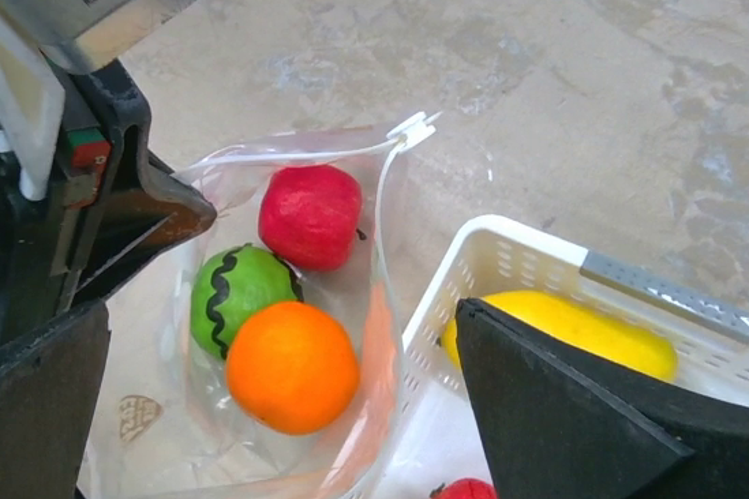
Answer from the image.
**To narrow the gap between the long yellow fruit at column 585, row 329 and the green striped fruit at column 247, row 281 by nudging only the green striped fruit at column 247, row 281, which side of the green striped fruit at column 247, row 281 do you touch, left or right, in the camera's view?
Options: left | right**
left

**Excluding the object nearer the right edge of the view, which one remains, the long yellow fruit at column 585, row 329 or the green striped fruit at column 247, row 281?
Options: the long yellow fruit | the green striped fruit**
the green striped fruit

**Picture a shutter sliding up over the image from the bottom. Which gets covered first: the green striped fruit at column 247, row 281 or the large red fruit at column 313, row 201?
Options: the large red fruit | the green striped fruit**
the green striped fruit

